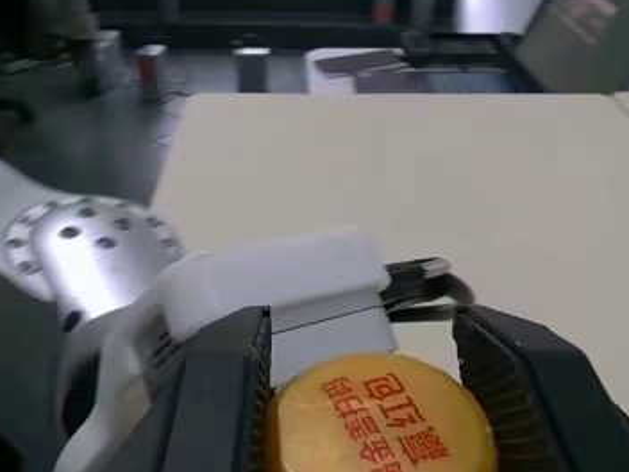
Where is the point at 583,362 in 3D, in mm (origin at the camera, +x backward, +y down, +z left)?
(-79, 14, -30)

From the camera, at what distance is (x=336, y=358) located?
0.289ft

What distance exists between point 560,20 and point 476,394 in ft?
3.03

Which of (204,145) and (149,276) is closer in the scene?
(149,276)

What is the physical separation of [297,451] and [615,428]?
0.107 feet

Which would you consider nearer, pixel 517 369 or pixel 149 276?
pixel 517 369

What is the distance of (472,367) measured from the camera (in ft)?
0.30

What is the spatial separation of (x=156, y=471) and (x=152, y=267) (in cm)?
15.6

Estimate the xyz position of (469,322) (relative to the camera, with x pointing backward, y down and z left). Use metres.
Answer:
(-0.094, 0.011, -0.020)

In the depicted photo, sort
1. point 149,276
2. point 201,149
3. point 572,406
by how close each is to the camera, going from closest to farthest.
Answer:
point 572,406 < point 149,276 < point 201,149

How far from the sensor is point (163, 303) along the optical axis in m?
0.12

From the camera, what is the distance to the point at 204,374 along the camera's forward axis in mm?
75

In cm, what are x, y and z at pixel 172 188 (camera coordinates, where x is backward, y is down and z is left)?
(-50.6, -3.4, 10.2)

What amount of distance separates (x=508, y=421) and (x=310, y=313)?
4.8cm

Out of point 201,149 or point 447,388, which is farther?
point 201,149

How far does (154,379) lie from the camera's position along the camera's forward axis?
0.407ft

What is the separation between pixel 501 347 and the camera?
8.3cm

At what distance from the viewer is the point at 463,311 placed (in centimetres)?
9.7

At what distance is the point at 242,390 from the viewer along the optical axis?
0.07 metres

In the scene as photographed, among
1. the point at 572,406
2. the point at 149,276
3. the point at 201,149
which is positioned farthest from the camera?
the point at 201,149

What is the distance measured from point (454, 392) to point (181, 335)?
5.0 cm

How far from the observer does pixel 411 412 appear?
3.20 inches
